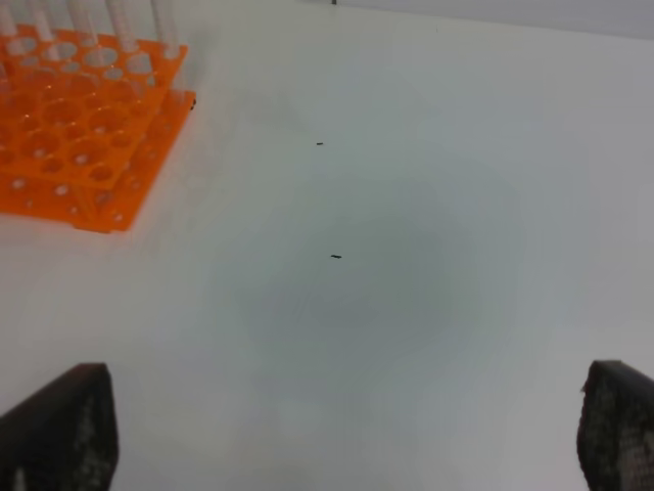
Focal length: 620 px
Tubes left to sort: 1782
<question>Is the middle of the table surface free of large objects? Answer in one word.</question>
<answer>Yes</answer>
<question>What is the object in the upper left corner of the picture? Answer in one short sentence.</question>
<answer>It is an orange test tube rack with some clear tubes in it.</answer>
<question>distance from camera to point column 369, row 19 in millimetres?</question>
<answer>687</answer>
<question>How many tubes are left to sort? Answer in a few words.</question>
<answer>1782 tubes</answer>
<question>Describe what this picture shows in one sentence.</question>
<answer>A pale, mostly bare surface has an orange rack holding clear tubes at the upper left, with dark gripper fingers showing at the two lower corners.</answer>
